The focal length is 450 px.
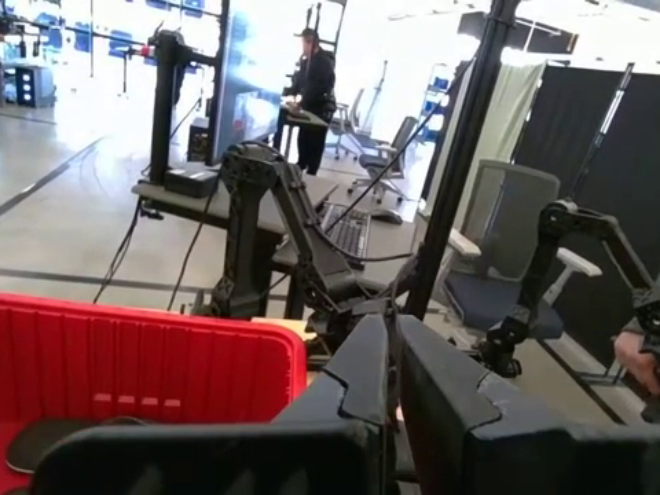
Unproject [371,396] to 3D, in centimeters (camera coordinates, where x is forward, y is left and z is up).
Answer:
(6.5, -0.6, -2.2)

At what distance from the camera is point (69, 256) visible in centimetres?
278.8

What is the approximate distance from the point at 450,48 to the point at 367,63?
0.974m

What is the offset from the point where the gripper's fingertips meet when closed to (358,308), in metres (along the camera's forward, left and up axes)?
(0.503, -0.024, -0.064)

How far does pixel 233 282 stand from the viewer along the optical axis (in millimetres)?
796

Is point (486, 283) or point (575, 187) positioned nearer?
point (486, 283)

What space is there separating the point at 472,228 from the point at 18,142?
4.500 m

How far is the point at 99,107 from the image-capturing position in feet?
17.441

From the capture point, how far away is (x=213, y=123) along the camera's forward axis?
3.865 ft

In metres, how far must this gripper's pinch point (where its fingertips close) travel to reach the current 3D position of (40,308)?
0.614

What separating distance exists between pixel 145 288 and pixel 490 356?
7.174ft

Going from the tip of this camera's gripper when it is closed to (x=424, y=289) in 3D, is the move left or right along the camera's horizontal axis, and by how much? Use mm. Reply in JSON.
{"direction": "right", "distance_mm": 168}

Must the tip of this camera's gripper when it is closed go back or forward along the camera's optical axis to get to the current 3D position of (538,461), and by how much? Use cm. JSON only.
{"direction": "back", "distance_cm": 6.6}

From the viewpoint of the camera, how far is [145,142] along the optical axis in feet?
16.777

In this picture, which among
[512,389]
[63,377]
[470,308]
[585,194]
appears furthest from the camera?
[585,194]

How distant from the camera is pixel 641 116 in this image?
2.593m

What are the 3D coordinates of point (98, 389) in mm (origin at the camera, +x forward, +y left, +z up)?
(632, 323, -199)

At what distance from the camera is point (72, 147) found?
469.6 cm

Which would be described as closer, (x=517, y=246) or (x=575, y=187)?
(x=517, y=246)

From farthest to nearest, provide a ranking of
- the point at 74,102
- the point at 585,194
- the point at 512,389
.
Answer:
the point at 74,102, the point at 585,194, the point at 512,389

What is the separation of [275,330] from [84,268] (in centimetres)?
247.1

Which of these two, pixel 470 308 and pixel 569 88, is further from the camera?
pixel 569 88

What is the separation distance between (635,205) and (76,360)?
2.939 m

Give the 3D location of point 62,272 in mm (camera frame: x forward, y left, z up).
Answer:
(2613, 1533, -147)

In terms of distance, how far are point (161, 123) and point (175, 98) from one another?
3.04 inches

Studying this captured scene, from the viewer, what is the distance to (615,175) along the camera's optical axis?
2.715 meters

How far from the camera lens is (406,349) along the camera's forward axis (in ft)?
0.298
